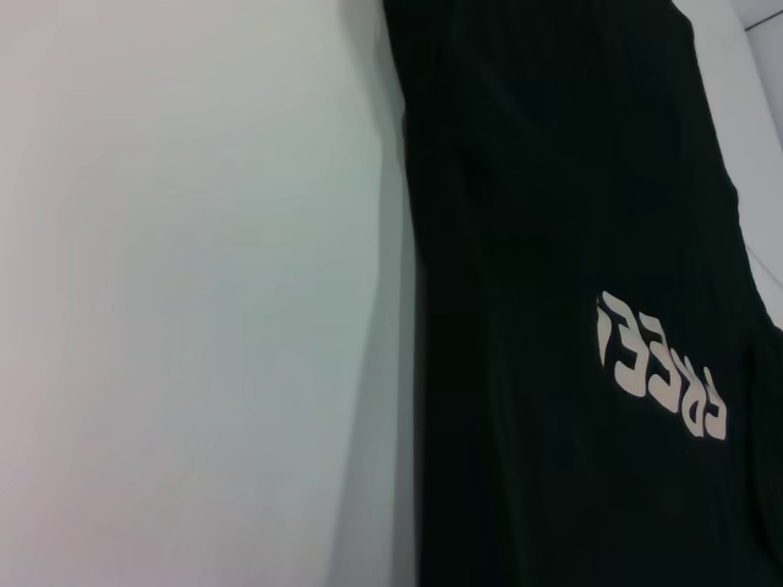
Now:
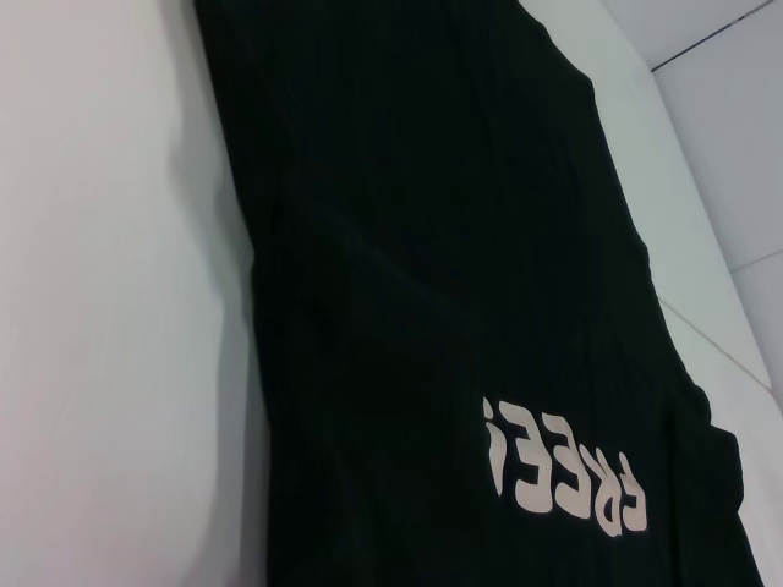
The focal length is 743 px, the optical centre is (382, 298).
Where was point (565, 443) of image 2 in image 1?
[660, 341]
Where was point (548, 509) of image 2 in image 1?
[642, 394]
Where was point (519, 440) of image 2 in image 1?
[621, 327]
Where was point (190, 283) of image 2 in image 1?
[358, 116]
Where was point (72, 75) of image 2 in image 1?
out of view
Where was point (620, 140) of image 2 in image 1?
[715, 87]
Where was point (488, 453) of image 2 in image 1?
[596, 327]
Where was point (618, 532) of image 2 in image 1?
[700, 434]
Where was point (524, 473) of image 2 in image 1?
[624, 356]
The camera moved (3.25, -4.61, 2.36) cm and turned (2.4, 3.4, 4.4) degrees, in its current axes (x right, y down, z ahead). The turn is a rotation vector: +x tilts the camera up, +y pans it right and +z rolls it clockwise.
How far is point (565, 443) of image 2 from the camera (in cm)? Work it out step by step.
Match in image 1: (660, 341)
Lens distortion: small
Without the rotation = (660, 341) rotated by (-2.4, -3.4, -4.4) degrees = (615, 352)
Parallax in y = 352 - 443 = -91 px
Pixels from centre = 352 - 298 = 54 px
Depth = (focal length * move down - pixels from centre * move ahead) / parallax = (743 * (-4.61) - 54 * 2.36) / (-91) = (-3425.23 - 127.44) / (-91) = -3552.67 / (-91) = 39.0 cm
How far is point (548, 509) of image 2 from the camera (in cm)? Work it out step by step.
Match in image 1: (642, 394)
Lens distortion: small
Without the rotation = (642, 394) rotated by (-2.4, -3.4, -4.4) degrees = (602, 405)
Parallax in y = 405 - 509 = -104 px
Pixels from centre = 405 - 298 = 107 px
Depth = (focal length * move down - pixels from centre * move ahead) / parallax = (743 * (-4.61) - 107 * 2.36) / (-104) = (-3425.23 - 252.52) / (-104) = -3677.75 / (-104) = 35.4 cm
